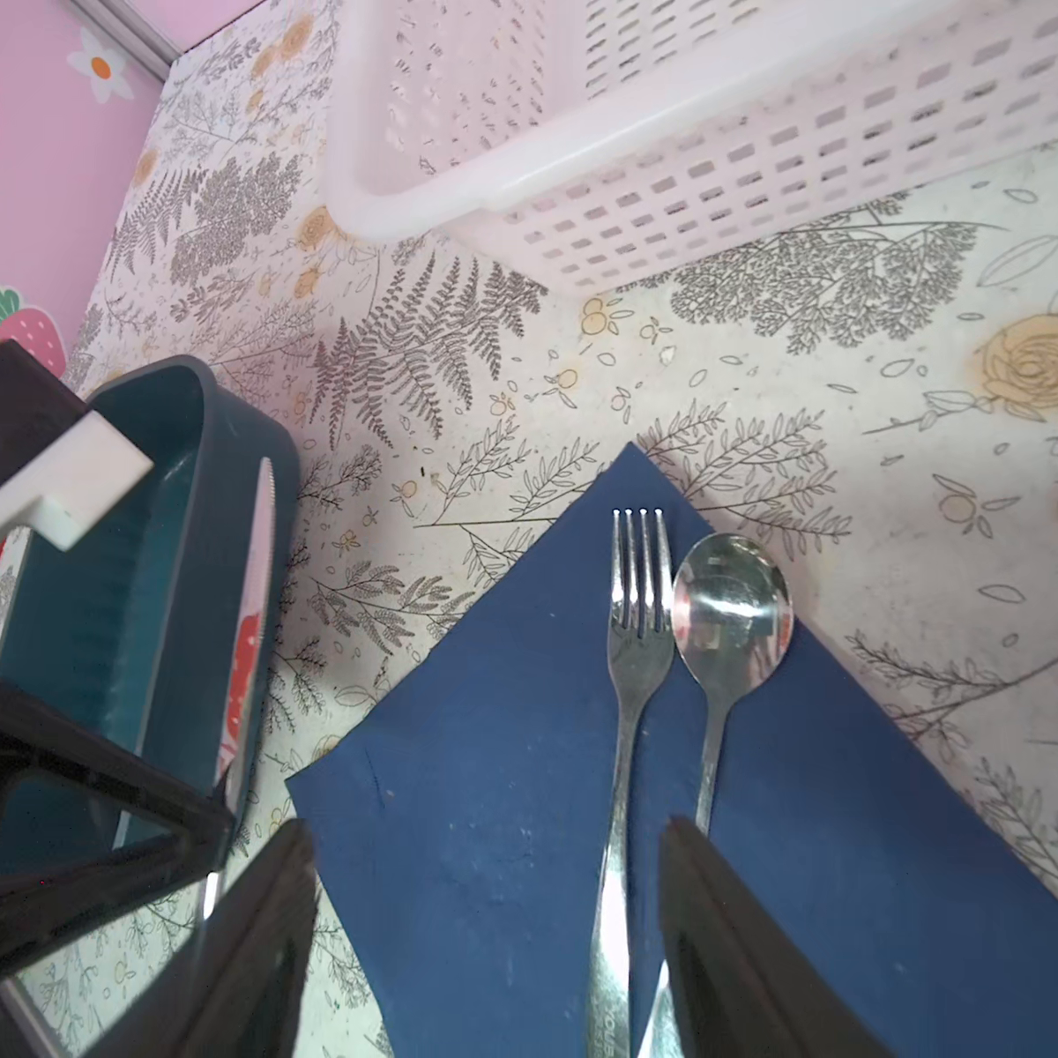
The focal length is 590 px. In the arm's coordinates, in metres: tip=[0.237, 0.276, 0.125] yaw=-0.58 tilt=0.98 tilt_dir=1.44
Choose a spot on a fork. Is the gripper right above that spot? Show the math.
Fork: at (639, 611)
Spot straight below the gripper: (680, 810)
Offset right in the image: about -0.005 m
Offset up in the image: about 0.059 m
Image right, in the arm's axes = (cos(yaw), sin(yaw)) = (cos(-0.58), sin(-0.58)) = (0.836, -0.548)
Image up, in the arm's axes = (-sin(yaw), cos(yaw)) = (0.548, 0.836)
Move = offset right * image right + offset up * image up = -0.005 * (0.836, -0.548) + 0.059 * (0.548, 0.836) = (0.028, 0.052) m
New position = tip + move = (0.237, 0.276) + (0.028, 0.052) = (0.265, 0.328) m
Distance to move = sqrt(0.028^2 + 0.052^2) = 0.059 m
Lined up (within 0.02 m)? 0.059 >= 0.02, so no
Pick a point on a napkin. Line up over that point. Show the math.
Napkin: at (457, 802)
Spot straight below the gripper: (680, 810)
Offset right in the image: about -0.082 m
Offset up in the image: about 0.001 m
Image right, in the arm's axes = (cos(yaw), sin(yaw)) = (cos(-0.58), sin(-0.58)) = (0.836, -0.548)
Image up, in the arm's axes = (-sin(yaw), cos(yaw)) = (0.548, 0.836)
Move = offset right * image right + offset up * image up = -0.082 * (0.836, -0.548) + 0.001 * (0.548, 0.836) = (-0.068, 0.046) m
New position = tip + move = (0.237, 0.276) + (-0.068, 0.046) = (0.169, 0.322) m
Distance to move = sqrt((-0.068)^2 + 0.046^2) = 0.082 m
Lined up already (within 0.02 m)? 0.082 >= 0.02, so no
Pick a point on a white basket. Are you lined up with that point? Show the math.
White basket: at (610, 137)
Spot straight below the gripper: (680, 810)
Offset right in the image: about 0.033 m (measured in the arm's xy plane; from this camera angle, the point appears left of the landing spot)
Offset up in the image: about 0.130 m
Image right, in the arm's axes = (cos(yaw), sin(yaw)) = (cos(-0.58), sin(-0.58)) = (0.836, -0.548)
Image up, in the arm's axes = (-sin(yaw), cos(yaw)) = (0.548, 0.836)
Move = offset right * image right + offset up * image up = 0.033 * (0.836, -0.548) + 0.130 * (0.548, 0.836) = (0.099, 0.091) m
New position = tip + move = (0.237, 0.276) + (0.099, 0.091) = (0.336, 0.367) m
Distance to move = sqrt(0.099^2 + 0.091^2) = 0.134 m
Lined up (within 0.02 m)? 0.134 >= 0.02, so no
